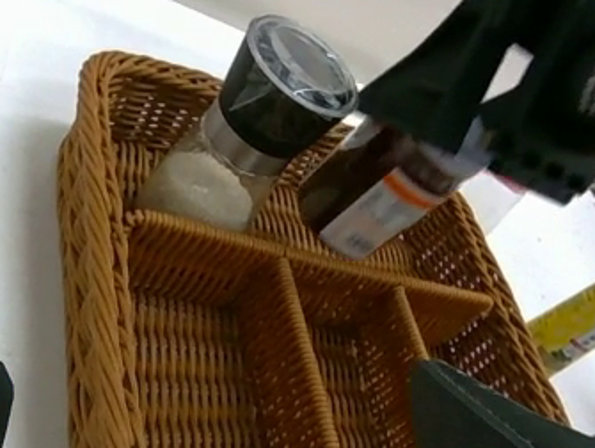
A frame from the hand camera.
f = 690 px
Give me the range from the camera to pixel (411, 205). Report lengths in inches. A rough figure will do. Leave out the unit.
15

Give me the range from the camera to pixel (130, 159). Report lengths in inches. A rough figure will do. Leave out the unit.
17

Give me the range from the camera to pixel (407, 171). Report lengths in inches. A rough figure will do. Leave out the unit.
14

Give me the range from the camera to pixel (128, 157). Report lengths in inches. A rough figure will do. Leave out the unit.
17

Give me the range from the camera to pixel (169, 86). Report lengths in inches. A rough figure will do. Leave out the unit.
16

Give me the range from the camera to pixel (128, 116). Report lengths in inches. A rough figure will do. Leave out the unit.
16

